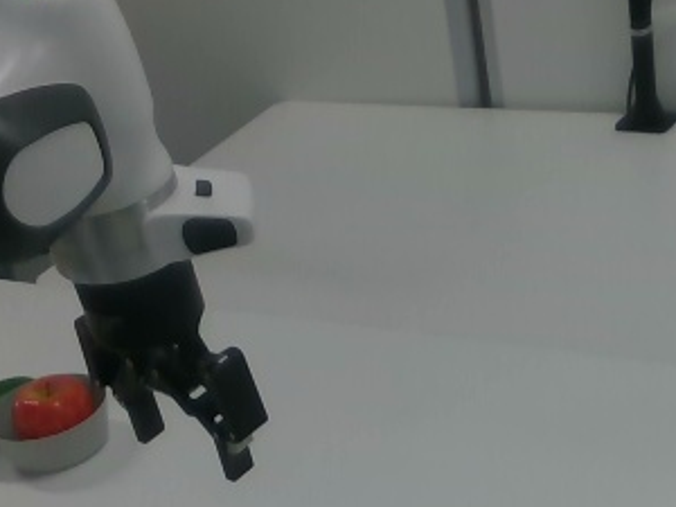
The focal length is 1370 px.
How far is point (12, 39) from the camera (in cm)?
73.1
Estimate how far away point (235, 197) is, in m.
0.844
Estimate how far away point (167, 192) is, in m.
0.832
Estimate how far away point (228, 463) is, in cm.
92.7
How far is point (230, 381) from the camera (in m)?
0.879
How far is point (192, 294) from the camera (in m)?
0.881
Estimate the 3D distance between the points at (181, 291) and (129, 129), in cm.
11.7
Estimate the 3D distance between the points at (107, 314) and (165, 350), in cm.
4.9
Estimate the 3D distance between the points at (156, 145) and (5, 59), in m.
0.118
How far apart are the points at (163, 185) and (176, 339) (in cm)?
10.3
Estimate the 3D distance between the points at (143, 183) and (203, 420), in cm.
17.2
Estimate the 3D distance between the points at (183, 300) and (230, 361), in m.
0.049
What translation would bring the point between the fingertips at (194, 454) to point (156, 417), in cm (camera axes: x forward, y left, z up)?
2.1, 3.2, 2.5
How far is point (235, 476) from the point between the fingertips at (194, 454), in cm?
5.0
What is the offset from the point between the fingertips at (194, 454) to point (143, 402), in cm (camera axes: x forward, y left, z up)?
0.7, 3.8, 3.7
